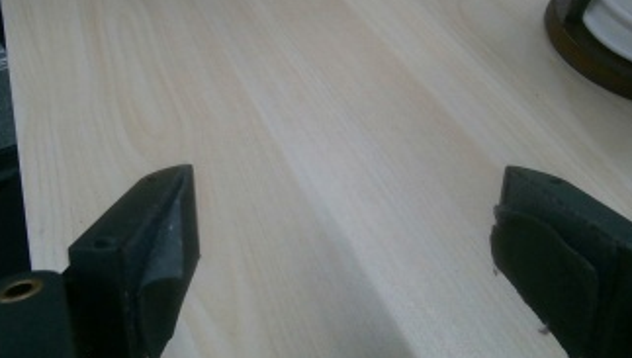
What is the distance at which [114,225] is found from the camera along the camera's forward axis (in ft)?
0.23

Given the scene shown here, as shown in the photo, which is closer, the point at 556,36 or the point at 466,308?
the point at 466,308

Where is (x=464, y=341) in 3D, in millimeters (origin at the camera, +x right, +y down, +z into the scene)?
(50, 55, 146)

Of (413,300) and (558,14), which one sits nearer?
(413,300)

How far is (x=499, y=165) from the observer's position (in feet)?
0.61

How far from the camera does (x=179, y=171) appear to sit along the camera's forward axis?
0.09 meters

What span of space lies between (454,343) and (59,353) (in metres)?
0.13

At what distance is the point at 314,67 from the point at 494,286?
13.3 cm

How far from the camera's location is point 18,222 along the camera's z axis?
0.28 m

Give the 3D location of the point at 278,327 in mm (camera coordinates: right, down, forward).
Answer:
(-13, 51, 149)

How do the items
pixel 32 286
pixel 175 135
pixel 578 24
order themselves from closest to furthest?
1. pixel 32 286
2. pixel 175 135
3. pixel 578 24

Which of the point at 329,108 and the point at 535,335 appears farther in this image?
the point at 329,108

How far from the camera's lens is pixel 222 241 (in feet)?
0.55

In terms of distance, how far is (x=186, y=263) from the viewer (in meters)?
0.09

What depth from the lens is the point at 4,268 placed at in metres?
0.26

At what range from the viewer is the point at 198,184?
181 mm

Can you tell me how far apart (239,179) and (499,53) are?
0.498ft

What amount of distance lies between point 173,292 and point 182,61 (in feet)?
0.57

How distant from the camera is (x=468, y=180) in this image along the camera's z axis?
181 mm

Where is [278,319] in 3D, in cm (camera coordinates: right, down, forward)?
(-1.3, 4.9, 15.1)

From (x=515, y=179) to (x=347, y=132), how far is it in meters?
0.11

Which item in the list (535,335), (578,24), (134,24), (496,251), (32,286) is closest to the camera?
(32,286)

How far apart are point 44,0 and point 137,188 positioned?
0.791 ft
